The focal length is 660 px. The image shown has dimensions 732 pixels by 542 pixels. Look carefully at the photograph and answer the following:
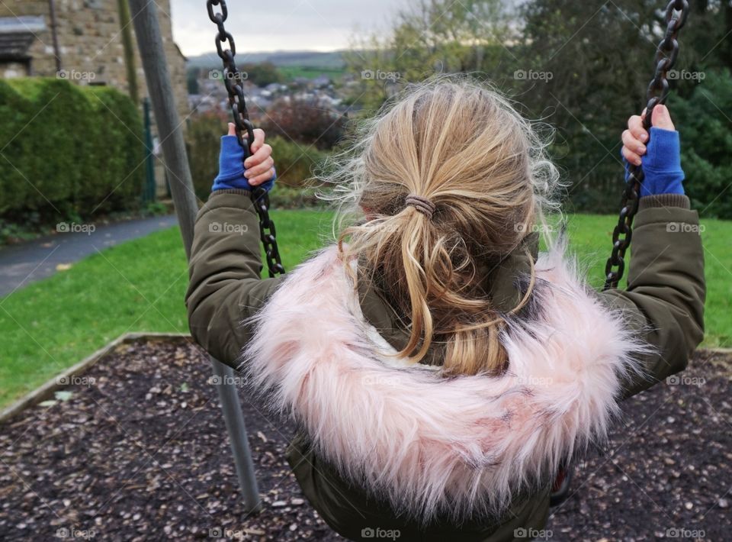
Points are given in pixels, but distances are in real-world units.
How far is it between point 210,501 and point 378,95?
9880mm

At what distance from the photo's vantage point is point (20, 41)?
1055 centimetres

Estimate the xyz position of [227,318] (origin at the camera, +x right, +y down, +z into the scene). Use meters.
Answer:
(-0.29, 0.10, 1.37)

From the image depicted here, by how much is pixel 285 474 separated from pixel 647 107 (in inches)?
83.1

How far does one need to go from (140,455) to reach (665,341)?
2443 millimetres

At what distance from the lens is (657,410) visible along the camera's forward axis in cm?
324

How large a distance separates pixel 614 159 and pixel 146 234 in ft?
26.4

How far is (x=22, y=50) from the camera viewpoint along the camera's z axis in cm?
1047

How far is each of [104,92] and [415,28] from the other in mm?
5272

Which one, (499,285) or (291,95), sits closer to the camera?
(499,285)

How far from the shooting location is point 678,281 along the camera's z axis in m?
1.33

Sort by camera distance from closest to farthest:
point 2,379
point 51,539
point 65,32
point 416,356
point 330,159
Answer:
point 416,356 → point 330,159 → point 51,539 → point 2,379 → point 65,32

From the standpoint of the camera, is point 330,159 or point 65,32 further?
point 65,32

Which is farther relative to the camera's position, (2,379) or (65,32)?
(65,32)

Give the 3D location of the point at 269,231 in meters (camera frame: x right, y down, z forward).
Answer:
(-0.26, -0.11, 1.76)

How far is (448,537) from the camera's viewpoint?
1.35 m

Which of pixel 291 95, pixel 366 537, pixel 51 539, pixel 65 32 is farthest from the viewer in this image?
pixel 291 95

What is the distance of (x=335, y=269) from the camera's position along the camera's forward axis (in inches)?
53.1

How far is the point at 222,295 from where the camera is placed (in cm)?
138

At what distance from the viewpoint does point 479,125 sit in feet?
4.16

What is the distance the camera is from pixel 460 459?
114cm

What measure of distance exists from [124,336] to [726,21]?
40.4ft

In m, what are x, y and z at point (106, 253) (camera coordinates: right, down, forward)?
(-2.75, -0.19, 6.95)
